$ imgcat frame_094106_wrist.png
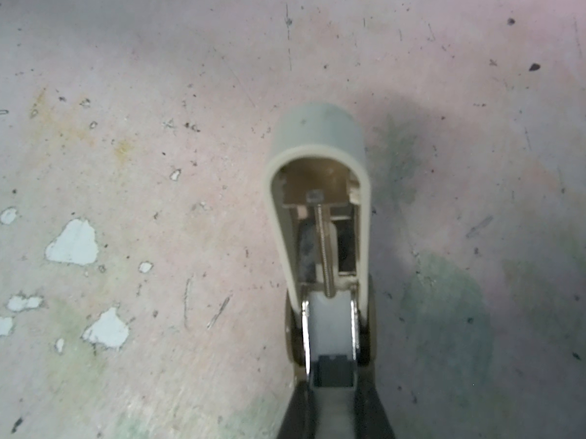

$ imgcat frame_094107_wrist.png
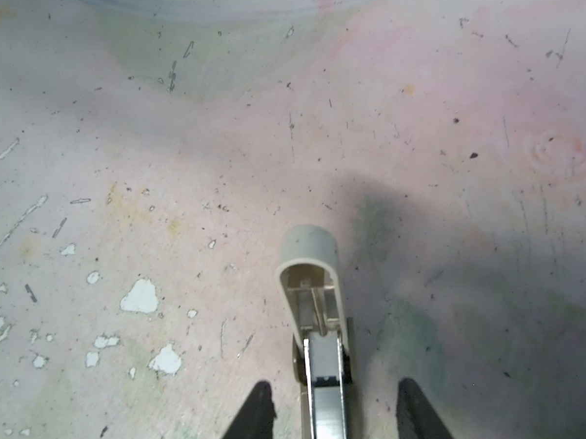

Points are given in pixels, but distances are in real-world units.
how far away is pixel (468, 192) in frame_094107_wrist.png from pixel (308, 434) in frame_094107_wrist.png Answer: 13.6 cm
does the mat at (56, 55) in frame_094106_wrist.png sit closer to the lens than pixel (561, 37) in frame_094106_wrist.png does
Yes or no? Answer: No
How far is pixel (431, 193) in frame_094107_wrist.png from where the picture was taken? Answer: 17.4 cm
